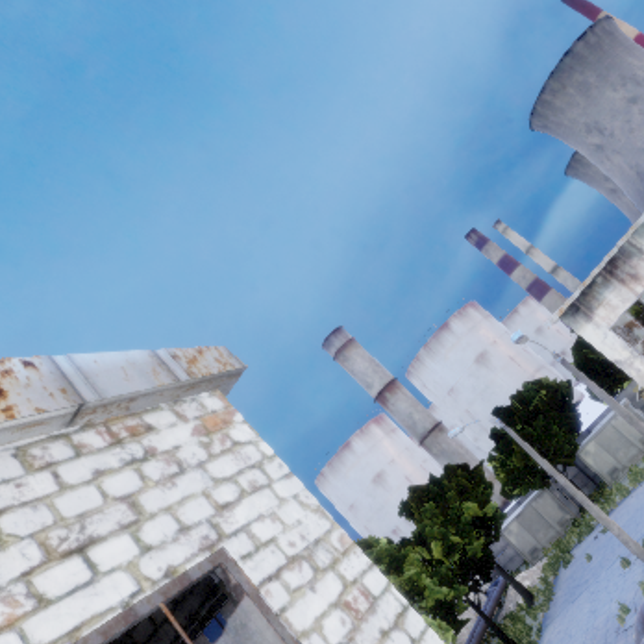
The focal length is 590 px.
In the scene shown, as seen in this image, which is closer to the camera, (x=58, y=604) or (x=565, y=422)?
(x=58, y=604)

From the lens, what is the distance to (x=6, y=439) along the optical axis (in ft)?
15.7

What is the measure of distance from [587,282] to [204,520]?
23362 mm

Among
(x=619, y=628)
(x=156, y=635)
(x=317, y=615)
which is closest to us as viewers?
(x=317, y=615)

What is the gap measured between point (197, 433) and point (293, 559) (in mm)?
1539

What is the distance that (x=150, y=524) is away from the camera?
4.99 m

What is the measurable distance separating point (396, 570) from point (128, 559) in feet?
99.2

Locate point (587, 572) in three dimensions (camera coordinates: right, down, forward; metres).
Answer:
(15.08, 14.00, 33.15)

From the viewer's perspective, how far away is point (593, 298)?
986 inches

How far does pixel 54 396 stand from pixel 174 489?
1.27 metres

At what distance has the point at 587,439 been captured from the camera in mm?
43914

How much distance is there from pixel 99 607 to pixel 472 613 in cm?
4616

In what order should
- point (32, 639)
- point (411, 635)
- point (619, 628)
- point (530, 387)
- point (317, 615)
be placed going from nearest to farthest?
point (32, 639), point (317, 615), point (411, 635), point (619, 628), point (530, 387)

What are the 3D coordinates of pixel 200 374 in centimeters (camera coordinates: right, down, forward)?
(-123, 53, 642)

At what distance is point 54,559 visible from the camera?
433 centimetres

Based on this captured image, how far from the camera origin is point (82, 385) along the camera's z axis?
5.31 metres

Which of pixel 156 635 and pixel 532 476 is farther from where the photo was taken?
pixel 532 476

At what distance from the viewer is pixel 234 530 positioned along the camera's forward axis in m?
5.43

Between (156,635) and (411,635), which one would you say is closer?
(411,635)

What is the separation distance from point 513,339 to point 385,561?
673 inches

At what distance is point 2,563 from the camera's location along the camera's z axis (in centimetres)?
412

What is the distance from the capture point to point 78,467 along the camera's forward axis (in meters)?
5.03

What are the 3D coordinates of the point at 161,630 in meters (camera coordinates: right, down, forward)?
(-1.75, 3.43, 7.17)
